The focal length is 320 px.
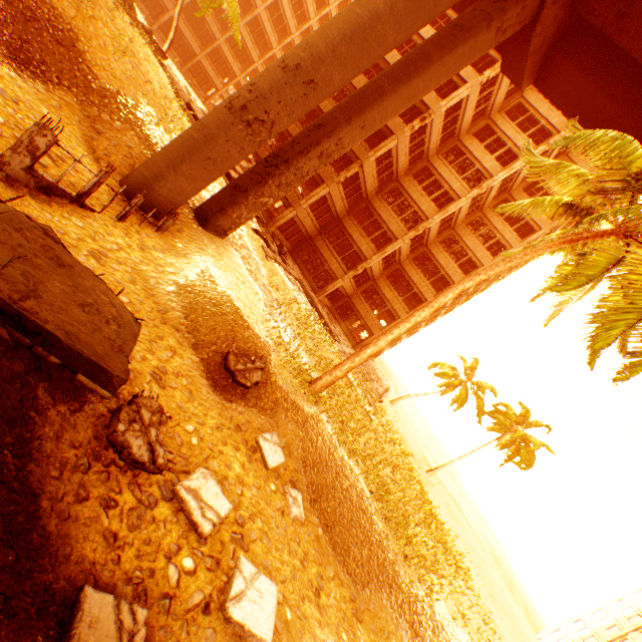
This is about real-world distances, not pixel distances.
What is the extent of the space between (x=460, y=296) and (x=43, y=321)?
41242 millimetres

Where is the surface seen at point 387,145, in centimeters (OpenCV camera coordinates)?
(485, -1274, 2336)

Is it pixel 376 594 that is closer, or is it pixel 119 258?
pixel 119 258

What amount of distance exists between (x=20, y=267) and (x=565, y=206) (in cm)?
1546

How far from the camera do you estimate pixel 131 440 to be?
14.8 feet

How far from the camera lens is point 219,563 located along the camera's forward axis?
4.96 meters

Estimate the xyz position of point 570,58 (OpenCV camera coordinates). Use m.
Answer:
(10.76, -11.32, 13.85)

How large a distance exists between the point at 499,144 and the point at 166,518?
35.0m

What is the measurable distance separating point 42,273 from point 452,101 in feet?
89.3

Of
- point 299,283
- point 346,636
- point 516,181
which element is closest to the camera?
point 346,636

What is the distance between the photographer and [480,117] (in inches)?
1058

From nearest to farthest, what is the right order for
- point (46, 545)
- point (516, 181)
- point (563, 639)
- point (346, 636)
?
1. point (46, 545)
2. point (346, 636)
3. point (516, 181)
4. point (563, 639)

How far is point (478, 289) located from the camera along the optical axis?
42.9 m

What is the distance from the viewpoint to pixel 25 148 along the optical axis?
247 inches

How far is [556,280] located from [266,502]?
1303cm

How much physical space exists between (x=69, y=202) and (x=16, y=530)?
7.40 meters

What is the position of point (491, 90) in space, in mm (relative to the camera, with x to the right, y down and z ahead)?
(12861, -17414, 24281)

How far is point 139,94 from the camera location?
12.9m

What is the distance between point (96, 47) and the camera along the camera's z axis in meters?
11.3

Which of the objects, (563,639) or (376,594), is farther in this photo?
(563,639)

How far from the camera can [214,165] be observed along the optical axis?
1069cm

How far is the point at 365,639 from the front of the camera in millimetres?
7543

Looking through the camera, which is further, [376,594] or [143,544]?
[376,594]
